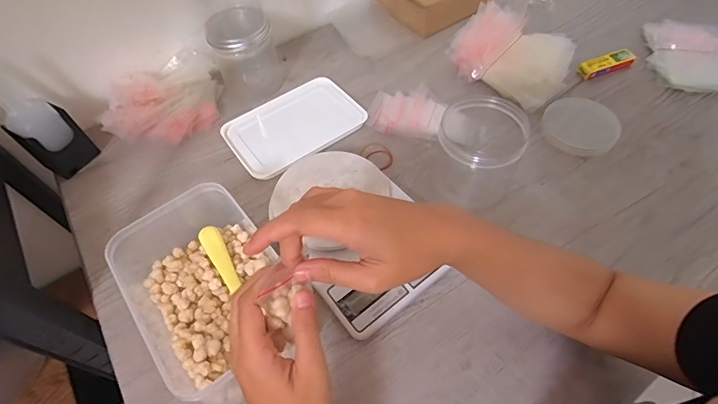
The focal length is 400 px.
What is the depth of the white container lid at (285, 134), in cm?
57.9
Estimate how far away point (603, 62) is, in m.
0.612
